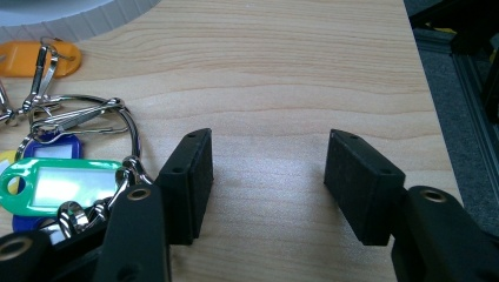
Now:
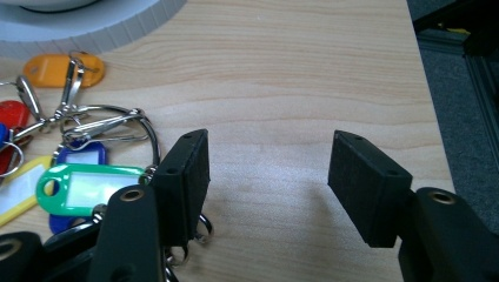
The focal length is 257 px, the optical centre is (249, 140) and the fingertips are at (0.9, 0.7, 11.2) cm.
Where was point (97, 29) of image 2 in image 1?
[72, 15]
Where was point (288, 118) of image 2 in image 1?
[280, 107]
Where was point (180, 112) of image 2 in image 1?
[164, 102]
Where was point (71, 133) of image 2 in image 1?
[39, 124]
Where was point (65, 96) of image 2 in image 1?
[35, 85]
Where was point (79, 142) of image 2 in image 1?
[51, 135]
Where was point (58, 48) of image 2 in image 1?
[29, 35]
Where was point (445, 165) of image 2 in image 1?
[445, 155]
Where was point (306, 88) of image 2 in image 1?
[298, 77]
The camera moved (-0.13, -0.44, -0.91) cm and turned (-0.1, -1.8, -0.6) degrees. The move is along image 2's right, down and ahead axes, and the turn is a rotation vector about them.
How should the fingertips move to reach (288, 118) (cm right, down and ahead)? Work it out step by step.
In image 1: (280, 107)
Lens distortion: small
Without the rotation = (280, 107) rotated by (0.1, 1.8, 0.6) degrees = (289, 107)
Shift in y = 107 - 118 = -11 px
Pixels from centre = 107 - 140 = -33 px
Depth = (focal length × move down - pixels from centre × move ahead) / shift = (257 × (-0.44) - (-33) × (-0.91)) / (-11) = (-113.08 - 30.03) / (-11) = -143.11 / (-11) = 13.0 cm
Right of the camera = (x - centre x) × depth / focal length = (288 - 249) × 13.0 / 257 = 2.0 cm
Down from the camera = (y - centre y) × depth / focal length = (118 - 140) × 13.0 / 257 = -1.1 cm
Offset = (right, down, depth) - fingertips = (2.0, -1.1, 13.0) - (0.9, 0.7, 11.2) = (1.1, -1.8, 1.8) cm
Would closing now pinch that exact spot? no
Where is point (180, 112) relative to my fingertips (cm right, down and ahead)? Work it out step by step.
In image 1: (164, 102)
Lens distortion: small
Without the rotation = (164, 102) rotated by (0.1, 1.8, 0.6) degrees = (173, 101)
Shift in y = 101 - 112 = -11 px
Pixels from centre = 101 - 140 = -39 px
Depth = (focal length × move down - pixels from centre × move ahead) / shift = (257 × (-0.44) - (-39) × (-0.91)) / (-11) = (-113.08 - 35.49) / (-11) = -148.57 / (-11) = 13.5 cm
Right of the camera = (x - centre x) × depth / focal length = (180 - 249) × 13.5 / 257 = -3.6 cm
Down from the camera = (y - centre y) × depth / focal length = (112 - 140) × 13.5 / 257 = -1.5 cm
Offset = (right, down, depth) - fingertips = (-3.6, -1.5, 13.5) - (0.9, 0.7, 11.2) = (-4.5, -2.2, 2.3) cm
Would closing now pinch that exact spot? no
